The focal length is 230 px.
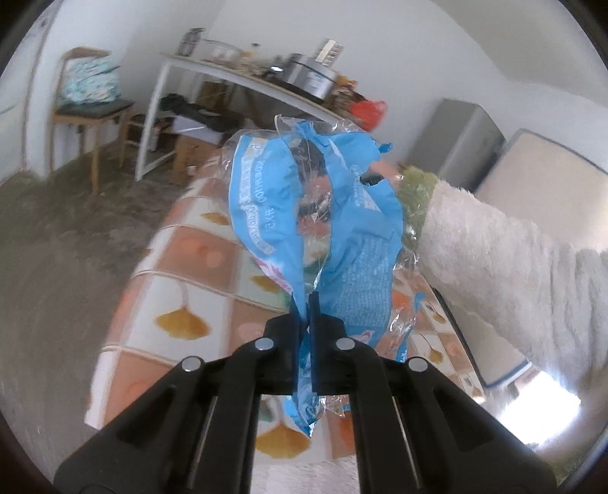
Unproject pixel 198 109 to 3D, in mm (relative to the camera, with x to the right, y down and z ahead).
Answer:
(-614, -764, 1071)

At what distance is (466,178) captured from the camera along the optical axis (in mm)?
1827

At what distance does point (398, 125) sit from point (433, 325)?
2338 mm

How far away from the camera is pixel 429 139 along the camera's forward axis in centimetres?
202.4

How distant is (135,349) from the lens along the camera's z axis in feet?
0.481

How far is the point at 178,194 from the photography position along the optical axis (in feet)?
3.826

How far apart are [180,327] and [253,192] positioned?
16.1 cm

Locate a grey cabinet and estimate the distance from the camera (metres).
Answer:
(463, 140), 1.617 metres

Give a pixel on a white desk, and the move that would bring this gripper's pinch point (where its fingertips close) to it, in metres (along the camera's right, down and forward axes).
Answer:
[228, 76], offset (-0.350, -0.787, 0.684)

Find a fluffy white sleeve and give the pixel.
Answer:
(494, 257)

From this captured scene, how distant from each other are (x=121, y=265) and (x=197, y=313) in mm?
733

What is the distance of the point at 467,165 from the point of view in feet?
5.754

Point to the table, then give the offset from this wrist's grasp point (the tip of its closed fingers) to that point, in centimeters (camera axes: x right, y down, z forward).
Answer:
(182, 266), offset (-14.8, -0.7, 12.1)

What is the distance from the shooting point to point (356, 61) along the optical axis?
171.2 cm

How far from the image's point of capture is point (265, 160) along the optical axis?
0.401ft

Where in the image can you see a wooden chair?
(89, 110)

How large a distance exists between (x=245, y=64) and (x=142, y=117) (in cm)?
89.0

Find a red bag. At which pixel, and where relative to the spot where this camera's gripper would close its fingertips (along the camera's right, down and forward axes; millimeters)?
[370, 110], offset (384, -820, 1059)

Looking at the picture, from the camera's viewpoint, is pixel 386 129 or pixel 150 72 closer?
pixel 150 72

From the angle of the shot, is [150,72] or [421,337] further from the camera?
[150,72]

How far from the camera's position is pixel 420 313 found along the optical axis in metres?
0.443

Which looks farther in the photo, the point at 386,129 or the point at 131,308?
the point at 386,129

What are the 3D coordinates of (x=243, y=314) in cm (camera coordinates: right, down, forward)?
(-7.0, 8.0, 24.9)
